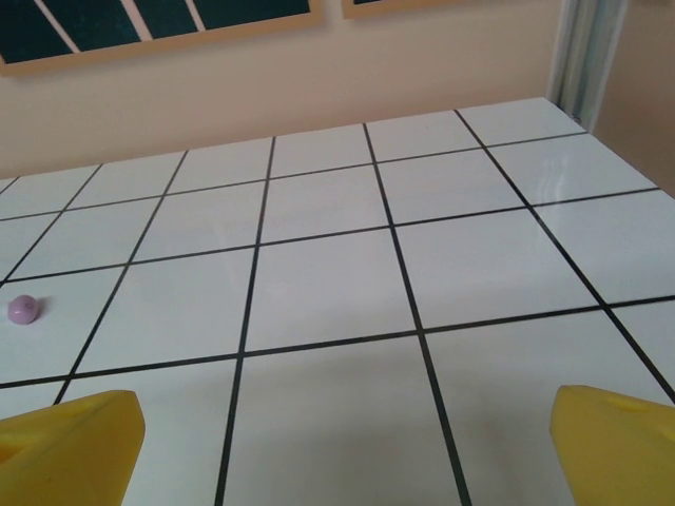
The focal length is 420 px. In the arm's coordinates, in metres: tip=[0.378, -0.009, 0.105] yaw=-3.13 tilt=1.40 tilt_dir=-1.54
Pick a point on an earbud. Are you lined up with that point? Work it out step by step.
Earbud: pixel (22, 308)
Spot straight below the gripper: below the picture
Gap right in the picture ≈ -0.220 m
Gap up in the picture ≈ 0.144 m
Picture right, in the arm's axes = (cos(yaw), sin(yaw)) = (cos(-3.13), sin(-3.13)) = (-1.000, -0.012)
Picture up, in the arm's axes = (-sin(yaw), cos(yaw)) = (0.012, -1.000)
Move = gap right × picture right + gap up × picture up = -0.220 × (-1.000, -0.012) + 0.144 × (0.012, -1.000) = (0.222, -0.141) m
New position = tip + move = (0.378, -0.009) + (0.222, -0.141) = (0.600, -0.150) m
Distance to move = √(0.222² + (-0.141)²) = 0.263 m
Lined up (within 0.02 m)? 0.263 ≥ 0.02, so no
